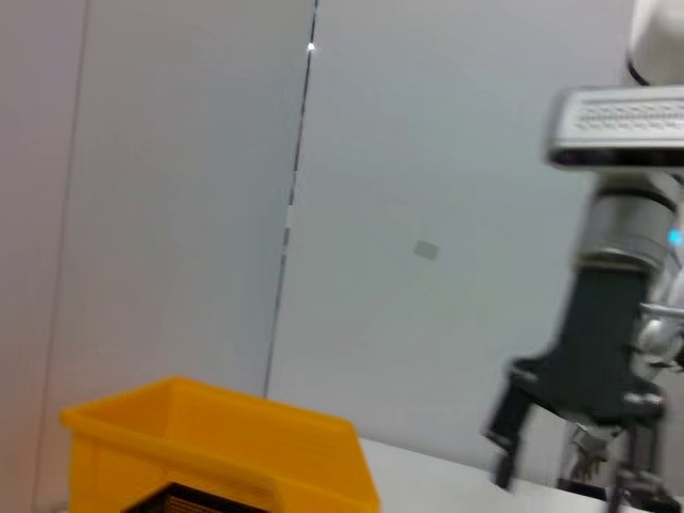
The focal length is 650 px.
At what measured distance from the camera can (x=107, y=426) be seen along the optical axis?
1.534 feet

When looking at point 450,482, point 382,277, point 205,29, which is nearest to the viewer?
point 205,29

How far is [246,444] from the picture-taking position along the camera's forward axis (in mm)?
571

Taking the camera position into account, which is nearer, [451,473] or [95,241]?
[95,241]

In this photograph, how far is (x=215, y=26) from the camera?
2.225ft

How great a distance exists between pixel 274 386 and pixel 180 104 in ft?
1.423

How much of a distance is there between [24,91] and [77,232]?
0.401 feet

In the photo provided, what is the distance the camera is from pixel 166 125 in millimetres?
631

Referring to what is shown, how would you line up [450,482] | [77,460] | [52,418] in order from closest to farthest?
[77,460], [52,418], [450,482]

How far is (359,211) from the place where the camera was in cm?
86.6

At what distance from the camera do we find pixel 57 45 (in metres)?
0.501

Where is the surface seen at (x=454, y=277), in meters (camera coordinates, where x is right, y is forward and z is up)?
(0.153, 0.831, -0.024)

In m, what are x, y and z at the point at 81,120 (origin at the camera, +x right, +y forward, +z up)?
(-0.206, 0.535, 0.113)

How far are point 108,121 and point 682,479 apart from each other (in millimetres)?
2264

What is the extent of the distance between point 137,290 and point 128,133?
0.492ft

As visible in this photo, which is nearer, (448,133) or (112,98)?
(112,98)

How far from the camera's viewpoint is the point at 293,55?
2.750ft

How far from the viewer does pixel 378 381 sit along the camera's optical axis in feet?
2.849

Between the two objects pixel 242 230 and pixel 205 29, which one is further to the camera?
pixel 242 230

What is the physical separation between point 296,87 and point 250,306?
29.4 cm

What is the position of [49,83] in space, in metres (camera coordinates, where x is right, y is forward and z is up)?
(-0.217, 0.500, 0.133)

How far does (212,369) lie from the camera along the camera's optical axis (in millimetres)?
780

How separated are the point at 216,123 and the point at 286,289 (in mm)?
279
